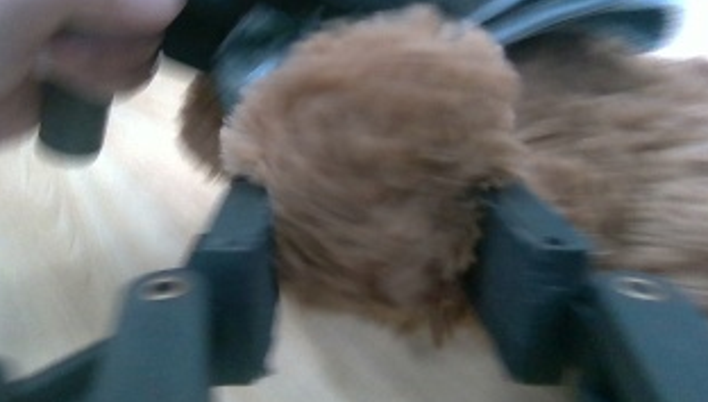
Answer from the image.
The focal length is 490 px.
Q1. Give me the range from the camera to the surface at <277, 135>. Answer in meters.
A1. 0.088 m.

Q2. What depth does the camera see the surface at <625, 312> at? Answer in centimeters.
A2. 6.9 cm.

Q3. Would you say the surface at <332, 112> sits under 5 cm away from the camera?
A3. Nope.

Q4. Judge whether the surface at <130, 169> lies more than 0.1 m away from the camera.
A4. Yep.

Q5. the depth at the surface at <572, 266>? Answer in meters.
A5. 0.078 m.

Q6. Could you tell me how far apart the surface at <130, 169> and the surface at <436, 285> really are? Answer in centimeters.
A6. 32.0 cm.

